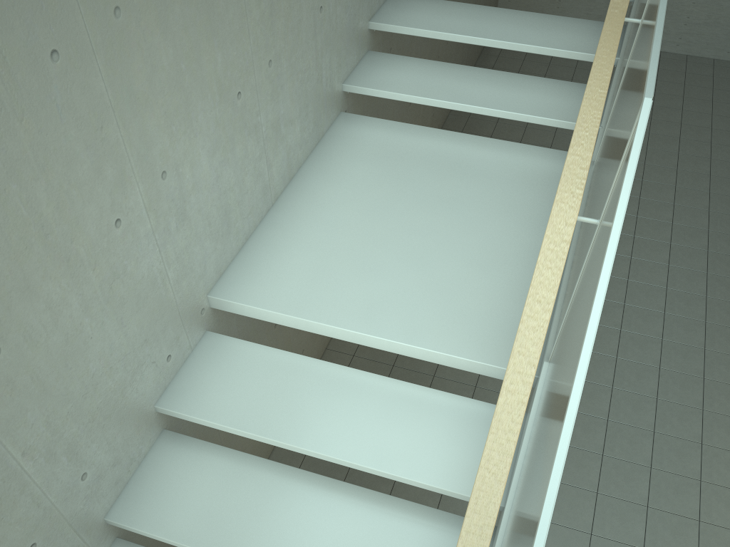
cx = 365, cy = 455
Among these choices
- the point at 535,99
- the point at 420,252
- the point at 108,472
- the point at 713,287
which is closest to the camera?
the point at 108,472

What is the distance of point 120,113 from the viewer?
1.92 meters

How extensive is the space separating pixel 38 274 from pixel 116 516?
1033 mm

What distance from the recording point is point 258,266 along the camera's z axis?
2.87 m

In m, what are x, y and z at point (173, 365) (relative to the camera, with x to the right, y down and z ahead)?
(-0.83, -0.39, 2.64)

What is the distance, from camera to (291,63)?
9.61 feet

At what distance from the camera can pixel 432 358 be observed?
2.60 metres

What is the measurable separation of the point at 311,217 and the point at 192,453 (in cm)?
138

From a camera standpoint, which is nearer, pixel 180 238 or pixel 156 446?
pixel 180 238

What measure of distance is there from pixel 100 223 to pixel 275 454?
2336 mm

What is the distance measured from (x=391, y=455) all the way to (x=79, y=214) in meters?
1.36

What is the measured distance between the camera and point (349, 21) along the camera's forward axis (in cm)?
346

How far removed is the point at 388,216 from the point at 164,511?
1.84 m

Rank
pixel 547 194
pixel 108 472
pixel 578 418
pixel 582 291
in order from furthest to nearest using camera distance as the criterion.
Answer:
pixel 578 418, pixel 547 194, pixel 108 472, pixel 582 291

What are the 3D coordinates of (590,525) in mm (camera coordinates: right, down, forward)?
(1439, 456, 3864)

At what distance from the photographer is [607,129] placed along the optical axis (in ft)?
9.93

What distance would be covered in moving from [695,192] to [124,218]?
19.4 feet

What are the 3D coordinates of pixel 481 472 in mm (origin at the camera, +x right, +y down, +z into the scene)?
(307, 47, 1595)

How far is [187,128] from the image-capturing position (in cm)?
228

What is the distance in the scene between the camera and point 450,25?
3708 millimetres

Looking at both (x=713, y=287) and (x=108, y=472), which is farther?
(x=713, y=287)

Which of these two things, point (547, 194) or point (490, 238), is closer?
point (490, 238)

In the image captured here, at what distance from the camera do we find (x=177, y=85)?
2.15 metres
